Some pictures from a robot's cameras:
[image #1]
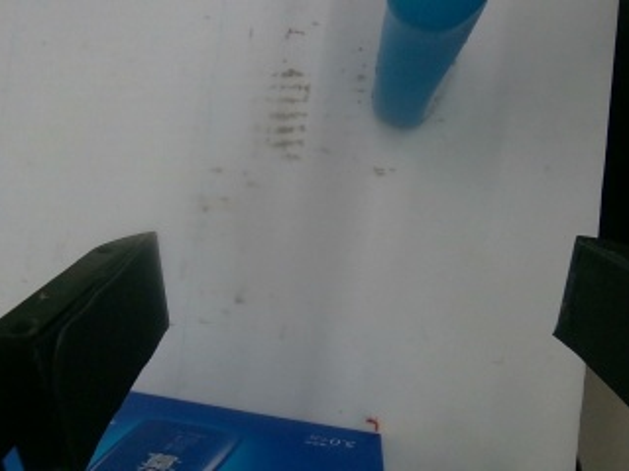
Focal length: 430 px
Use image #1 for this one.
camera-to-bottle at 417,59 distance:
22.4 centimeters.
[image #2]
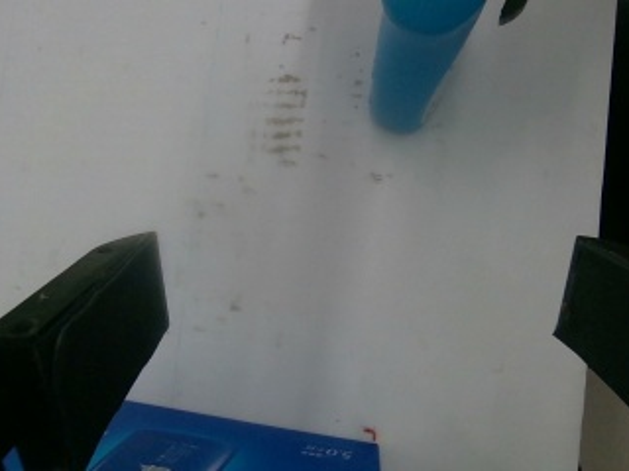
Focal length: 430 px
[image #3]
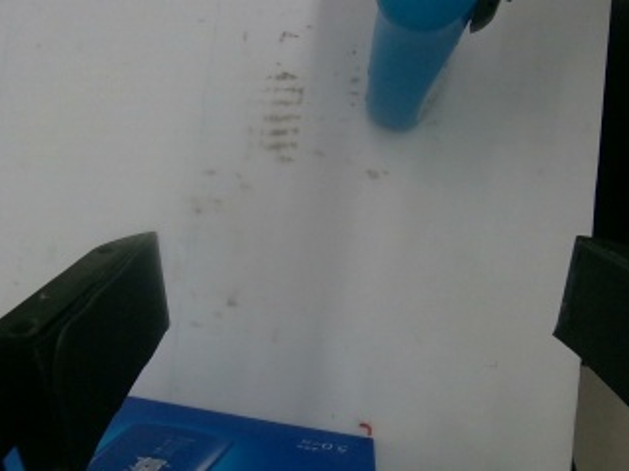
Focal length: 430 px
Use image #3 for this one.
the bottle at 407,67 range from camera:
23.0 centimeters.
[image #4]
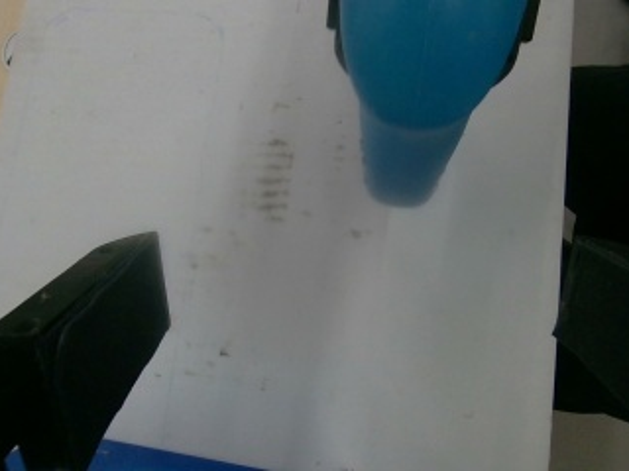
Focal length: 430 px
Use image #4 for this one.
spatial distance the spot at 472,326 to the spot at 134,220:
29.3 centimeters.
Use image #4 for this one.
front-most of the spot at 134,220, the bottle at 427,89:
The bottle at 427,89.
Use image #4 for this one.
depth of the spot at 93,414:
7.1 centimeters.
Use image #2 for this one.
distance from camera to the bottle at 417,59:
21.8 centimeters.
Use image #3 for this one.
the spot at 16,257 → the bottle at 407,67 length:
33.1 centimeters.
